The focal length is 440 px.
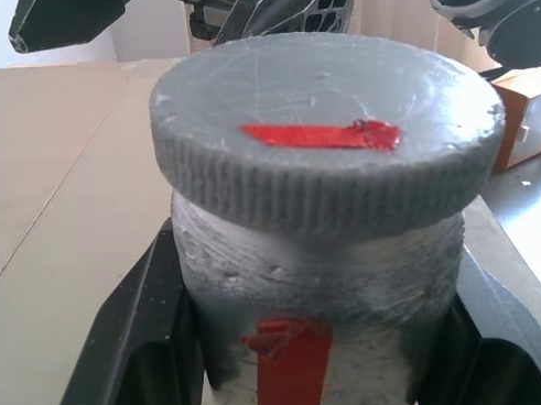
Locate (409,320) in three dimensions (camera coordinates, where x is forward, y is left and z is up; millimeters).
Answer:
(61, -19, -16)

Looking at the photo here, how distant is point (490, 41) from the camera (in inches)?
11.33

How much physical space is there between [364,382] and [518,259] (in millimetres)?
283

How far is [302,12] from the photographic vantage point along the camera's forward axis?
11.4cm

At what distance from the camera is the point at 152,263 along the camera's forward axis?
72 mm

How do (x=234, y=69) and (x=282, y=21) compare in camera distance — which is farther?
(x=282, y=21)

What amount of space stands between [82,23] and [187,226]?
11.1 centimetres

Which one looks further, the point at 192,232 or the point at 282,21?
the point at 282,21

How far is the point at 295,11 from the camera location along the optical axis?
112mm

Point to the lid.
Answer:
(325,130)

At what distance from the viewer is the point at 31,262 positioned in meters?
0.334

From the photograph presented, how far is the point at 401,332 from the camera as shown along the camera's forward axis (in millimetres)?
62

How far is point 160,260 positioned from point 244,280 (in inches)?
0.81

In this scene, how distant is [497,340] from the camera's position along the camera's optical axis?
61 mm

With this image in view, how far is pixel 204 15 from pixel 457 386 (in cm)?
14.2

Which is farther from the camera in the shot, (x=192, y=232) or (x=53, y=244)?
(x=53, y=244)

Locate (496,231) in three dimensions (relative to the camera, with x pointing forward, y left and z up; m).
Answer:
(0.325, -0.167, -0.022)

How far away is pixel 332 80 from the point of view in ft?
0.208
